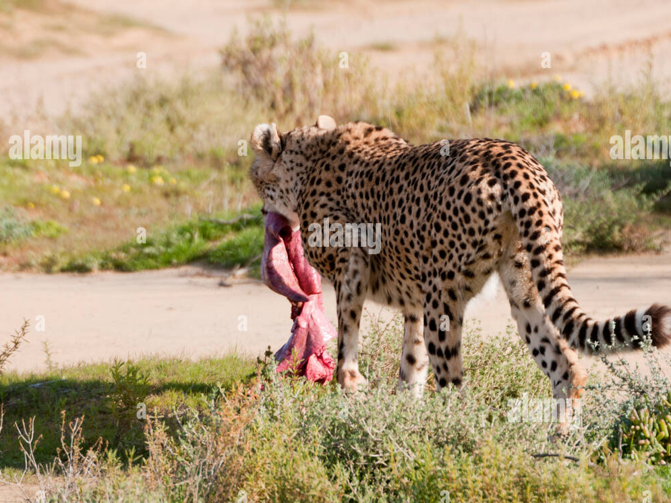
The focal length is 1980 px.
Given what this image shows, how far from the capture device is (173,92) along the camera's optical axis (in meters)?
30.3

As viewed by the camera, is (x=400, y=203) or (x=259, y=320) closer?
(x=400, y=203)

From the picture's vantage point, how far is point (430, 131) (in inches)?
986

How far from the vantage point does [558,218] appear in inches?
371

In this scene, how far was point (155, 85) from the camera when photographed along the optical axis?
30.8 metres

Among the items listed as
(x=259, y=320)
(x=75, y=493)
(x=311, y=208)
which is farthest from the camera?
(x=259, y=320)

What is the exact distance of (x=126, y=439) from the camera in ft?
38.1

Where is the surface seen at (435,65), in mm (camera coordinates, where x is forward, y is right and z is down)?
(28204, 1418, -2640)

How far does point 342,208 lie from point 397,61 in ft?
110

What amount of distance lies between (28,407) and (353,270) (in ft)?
10.2

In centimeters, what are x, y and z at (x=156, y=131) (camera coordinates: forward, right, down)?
(2893, -261, -174)

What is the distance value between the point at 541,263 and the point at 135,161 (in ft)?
63.6

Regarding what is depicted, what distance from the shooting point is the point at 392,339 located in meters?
12.9

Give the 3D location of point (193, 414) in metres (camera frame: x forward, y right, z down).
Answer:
(10.05, -0.72, 0.83)

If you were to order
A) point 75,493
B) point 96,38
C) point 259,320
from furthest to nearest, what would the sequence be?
point 96,38, point 259,320, point 75,493

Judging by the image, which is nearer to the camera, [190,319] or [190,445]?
[190,445]

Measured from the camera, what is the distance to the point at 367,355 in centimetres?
1263

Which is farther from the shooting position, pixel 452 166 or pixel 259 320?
pixel 259 320

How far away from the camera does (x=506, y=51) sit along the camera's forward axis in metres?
44.8

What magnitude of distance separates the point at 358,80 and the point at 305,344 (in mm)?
16871

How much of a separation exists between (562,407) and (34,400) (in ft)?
15.4

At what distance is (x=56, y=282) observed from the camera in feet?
66.3

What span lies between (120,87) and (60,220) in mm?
7896
